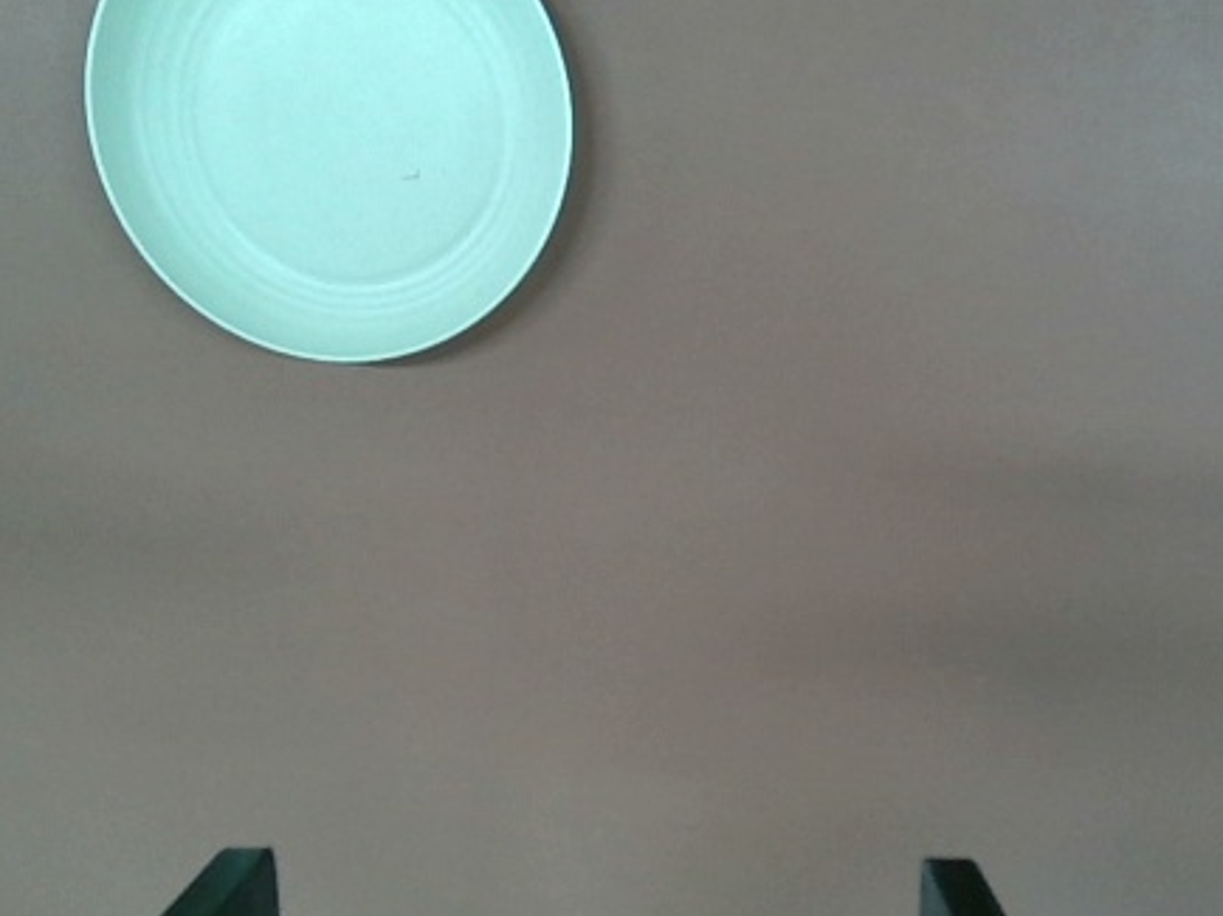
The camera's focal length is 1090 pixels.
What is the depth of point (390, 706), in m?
0.61
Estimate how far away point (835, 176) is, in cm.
53.4
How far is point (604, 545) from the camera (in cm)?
58.2
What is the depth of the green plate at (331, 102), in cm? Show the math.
Physical size ≈ 22.6 cm
Edges: (88, 107), (570, 107)
Apparent size = 570 − 88 = 482 px
Depth = focal length × physical size ÷ apparent size = 1090 × 22.6 ÷ 482 = 51.1 cm
